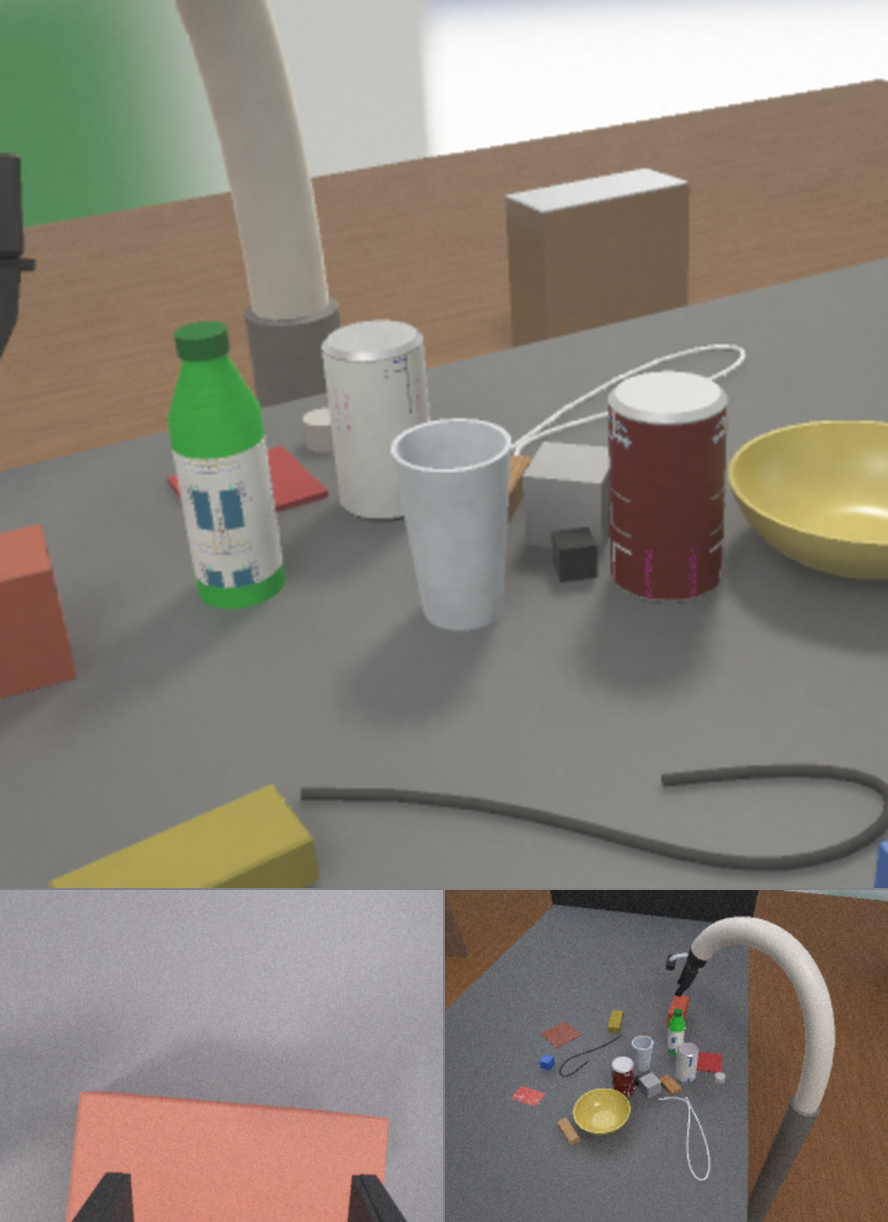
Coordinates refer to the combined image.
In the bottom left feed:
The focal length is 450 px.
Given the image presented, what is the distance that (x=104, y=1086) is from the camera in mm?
245

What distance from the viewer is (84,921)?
24.9cm

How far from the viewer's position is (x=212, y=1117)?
180 mm

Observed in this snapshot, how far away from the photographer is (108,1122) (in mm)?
174

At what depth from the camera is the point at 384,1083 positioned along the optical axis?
272 millimetres

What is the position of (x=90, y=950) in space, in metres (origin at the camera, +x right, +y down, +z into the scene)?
(-0.070, -0.056, 0.249)

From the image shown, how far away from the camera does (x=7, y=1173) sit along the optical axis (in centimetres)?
23.4

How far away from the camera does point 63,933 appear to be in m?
0.25

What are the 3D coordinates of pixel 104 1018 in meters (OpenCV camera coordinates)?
(-0.062, -0.020, 0.247)

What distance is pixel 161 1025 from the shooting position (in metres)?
0.25

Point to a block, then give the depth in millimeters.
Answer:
(226,1166), 180 millimeters
